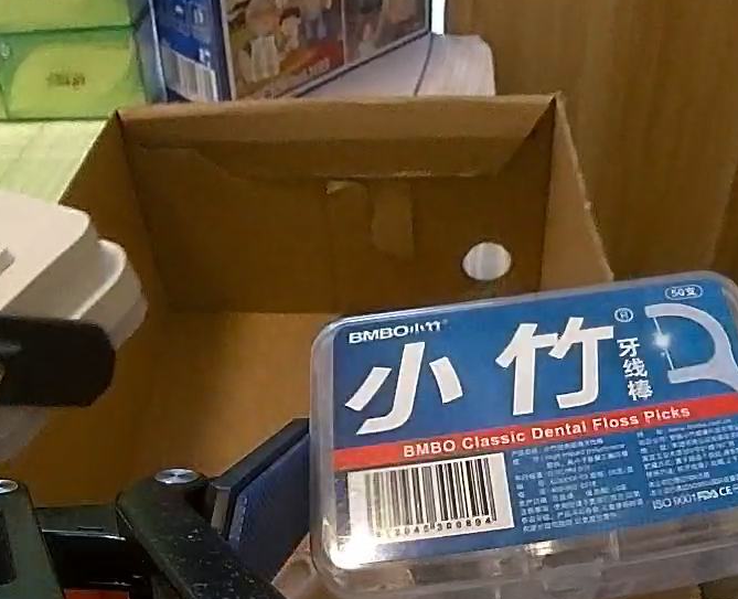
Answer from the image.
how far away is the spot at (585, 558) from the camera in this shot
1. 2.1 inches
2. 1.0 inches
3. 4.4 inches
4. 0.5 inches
3
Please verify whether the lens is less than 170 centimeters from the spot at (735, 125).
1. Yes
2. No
1
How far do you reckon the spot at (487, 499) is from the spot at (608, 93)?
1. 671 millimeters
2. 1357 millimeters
1
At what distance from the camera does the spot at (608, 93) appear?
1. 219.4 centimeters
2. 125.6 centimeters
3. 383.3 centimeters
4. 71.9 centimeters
4
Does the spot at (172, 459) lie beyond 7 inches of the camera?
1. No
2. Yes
2
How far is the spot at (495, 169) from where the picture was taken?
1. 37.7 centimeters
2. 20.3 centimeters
1
